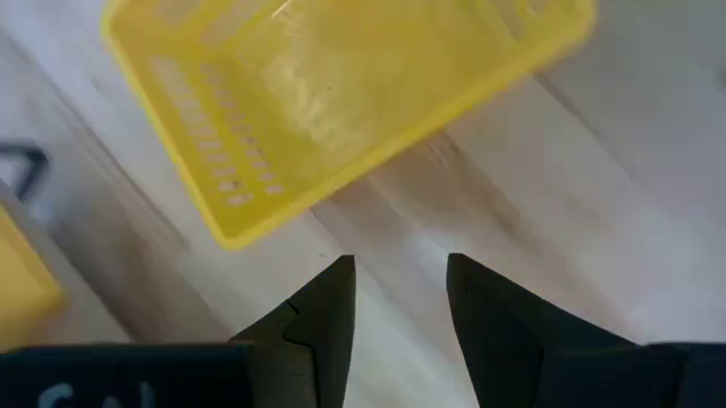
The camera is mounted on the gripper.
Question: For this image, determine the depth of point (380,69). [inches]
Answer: 7.0 in.

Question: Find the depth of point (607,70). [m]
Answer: 0.152 m.

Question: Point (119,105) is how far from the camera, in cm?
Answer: 22.4 cm.

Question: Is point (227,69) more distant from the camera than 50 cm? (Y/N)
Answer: N.

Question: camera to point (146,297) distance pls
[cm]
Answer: 24.0 cm.

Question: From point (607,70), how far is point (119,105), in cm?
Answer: 26.3 cm.

